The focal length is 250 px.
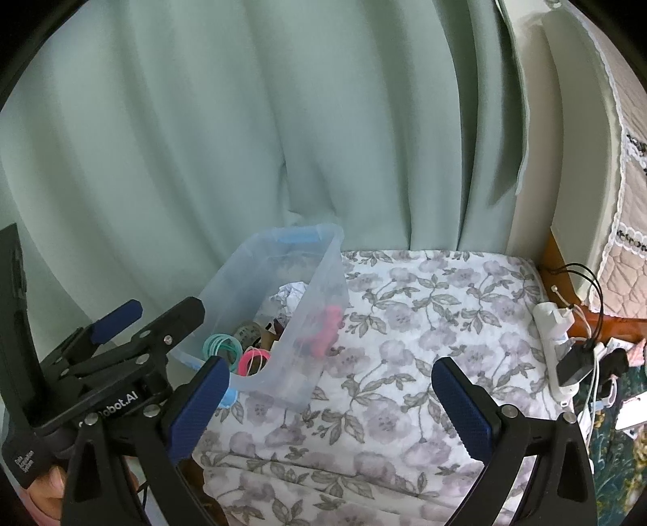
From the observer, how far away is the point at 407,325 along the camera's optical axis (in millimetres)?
422

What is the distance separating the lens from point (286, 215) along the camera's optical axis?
1.935 ft

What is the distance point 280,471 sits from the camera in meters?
0.271

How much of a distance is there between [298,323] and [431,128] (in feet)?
1.150

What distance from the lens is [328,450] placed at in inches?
11.76

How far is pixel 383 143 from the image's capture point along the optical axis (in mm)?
403

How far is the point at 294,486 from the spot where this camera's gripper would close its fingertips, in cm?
25.1

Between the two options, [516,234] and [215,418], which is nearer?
[215,418]

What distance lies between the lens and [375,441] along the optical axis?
0.295m

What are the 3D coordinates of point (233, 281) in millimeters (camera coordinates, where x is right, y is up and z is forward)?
(-178, 7, 443)

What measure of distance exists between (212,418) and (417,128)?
61.2 centimetres

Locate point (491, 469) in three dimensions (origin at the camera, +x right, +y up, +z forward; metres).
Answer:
(0.043, -0.048, 0.040)

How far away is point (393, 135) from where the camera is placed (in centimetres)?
38.7

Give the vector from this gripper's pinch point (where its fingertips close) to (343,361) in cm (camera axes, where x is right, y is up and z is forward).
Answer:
(2.5, -9.2, 27.8)

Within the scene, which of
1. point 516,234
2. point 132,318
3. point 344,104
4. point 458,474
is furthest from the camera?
point 516,234

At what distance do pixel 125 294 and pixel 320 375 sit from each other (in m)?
0.371

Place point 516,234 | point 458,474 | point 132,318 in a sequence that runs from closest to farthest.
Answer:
point 132,318, point 458,474, point 516,234

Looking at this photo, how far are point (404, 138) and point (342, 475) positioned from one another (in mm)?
538

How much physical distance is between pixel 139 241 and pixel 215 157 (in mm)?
218

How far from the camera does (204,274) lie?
1.595 ft

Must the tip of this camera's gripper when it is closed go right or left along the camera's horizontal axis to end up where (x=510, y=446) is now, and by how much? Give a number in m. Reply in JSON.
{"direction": "right", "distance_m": 0.051}

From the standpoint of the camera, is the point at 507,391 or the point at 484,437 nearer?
the point at 484,437

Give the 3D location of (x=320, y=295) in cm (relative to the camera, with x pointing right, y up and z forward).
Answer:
(-1.1, -1.3, 33.5)

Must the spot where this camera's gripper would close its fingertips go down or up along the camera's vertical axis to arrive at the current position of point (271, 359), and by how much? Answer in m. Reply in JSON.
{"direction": "down", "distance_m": 0.043}

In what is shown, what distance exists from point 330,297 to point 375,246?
0.243 m

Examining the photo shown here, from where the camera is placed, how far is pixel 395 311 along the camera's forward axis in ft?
1.485

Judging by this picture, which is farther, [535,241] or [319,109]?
[535,241]
